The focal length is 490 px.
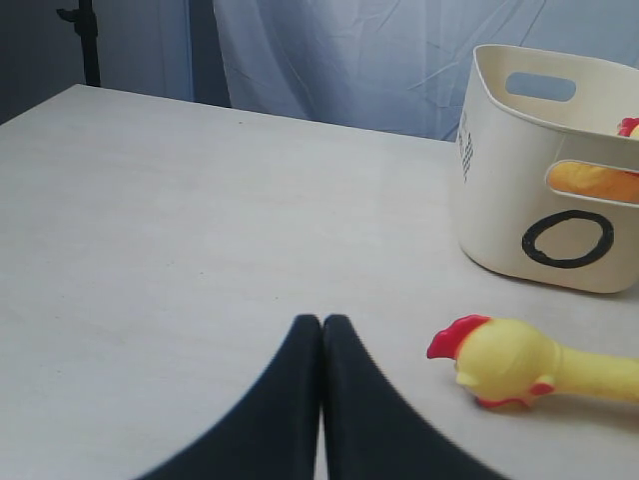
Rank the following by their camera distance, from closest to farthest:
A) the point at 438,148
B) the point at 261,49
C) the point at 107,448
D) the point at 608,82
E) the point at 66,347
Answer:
the point at 107,448, the point at 66,347, the point at 608,82, the point at 438,148, the point at 261,49

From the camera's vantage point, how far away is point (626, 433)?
0.317 metres

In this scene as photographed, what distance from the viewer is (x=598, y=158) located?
357 millimetres

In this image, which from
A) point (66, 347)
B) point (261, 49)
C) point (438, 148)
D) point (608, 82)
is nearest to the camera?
point (66, 347)

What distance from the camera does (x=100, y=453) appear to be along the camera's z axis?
0.276m

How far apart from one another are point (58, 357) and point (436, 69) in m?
0.684

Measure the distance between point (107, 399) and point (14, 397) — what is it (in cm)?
5.4

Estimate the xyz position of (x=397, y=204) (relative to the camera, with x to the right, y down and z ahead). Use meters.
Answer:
(0.088, -0.015, 0.536)

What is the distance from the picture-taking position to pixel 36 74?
109.5 centimetres

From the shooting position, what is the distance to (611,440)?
0.312m

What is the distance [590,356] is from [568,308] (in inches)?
4.44

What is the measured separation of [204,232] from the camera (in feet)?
1.505

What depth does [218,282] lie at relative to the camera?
1.322 feet

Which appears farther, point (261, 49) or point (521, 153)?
point (261, 49)

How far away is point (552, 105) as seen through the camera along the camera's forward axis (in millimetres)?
574

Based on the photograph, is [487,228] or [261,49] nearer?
[487,228]

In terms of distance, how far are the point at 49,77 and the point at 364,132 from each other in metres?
0.795

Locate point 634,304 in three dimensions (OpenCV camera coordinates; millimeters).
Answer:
(277, 76, 434)

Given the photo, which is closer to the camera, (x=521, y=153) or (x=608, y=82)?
(x=521, y=153)

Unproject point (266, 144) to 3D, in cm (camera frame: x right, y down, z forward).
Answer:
(-6.6, -9.4, 62.8)

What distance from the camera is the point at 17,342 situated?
1.094ft

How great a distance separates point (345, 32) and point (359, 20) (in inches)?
1.18

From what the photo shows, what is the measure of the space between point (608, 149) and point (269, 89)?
0.662 m
